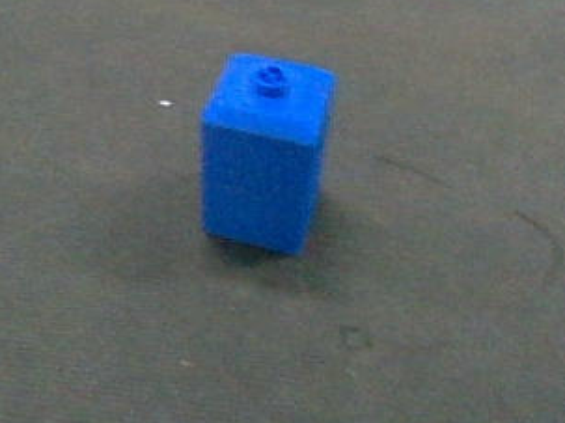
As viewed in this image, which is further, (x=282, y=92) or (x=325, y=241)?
(x=325, y=241)

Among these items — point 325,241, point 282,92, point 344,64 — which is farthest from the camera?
point 344,64

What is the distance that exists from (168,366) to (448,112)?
0.201 m

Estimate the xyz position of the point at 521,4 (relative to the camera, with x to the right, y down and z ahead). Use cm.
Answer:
(14.7, -13.0, 47.5)

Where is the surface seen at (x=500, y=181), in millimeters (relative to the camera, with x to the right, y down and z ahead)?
(102, -15, 367)

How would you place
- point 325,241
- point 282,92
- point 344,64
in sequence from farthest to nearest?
1. point 344,64
2. point 325,241
3. point 282,92

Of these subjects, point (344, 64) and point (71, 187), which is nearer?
point (71, 187)

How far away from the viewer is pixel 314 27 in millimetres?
447

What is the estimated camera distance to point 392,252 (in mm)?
333

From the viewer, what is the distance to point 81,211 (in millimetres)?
338

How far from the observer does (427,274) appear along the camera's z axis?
327mm

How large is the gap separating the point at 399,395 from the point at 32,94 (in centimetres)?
24.2

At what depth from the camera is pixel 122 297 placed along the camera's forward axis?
0.309 metres

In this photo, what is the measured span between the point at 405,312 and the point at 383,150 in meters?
0.094

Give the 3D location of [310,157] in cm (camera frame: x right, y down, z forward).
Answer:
(1.0, -2.1, 28.4)

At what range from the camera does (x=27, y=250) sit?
32.1 cm

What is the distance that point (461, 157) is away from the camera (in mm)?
376

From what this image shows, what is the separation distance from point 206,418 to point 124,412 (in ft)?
0.099

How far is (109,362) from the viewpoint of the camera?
290 mm

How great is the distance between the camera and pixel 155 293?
1.023 feet

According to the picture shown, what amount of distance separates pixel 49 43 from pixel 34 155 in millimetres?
95

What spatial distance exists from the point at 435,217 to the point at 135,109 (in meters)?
0.160

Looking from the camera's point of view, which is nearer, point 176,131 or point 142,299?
point 142,299
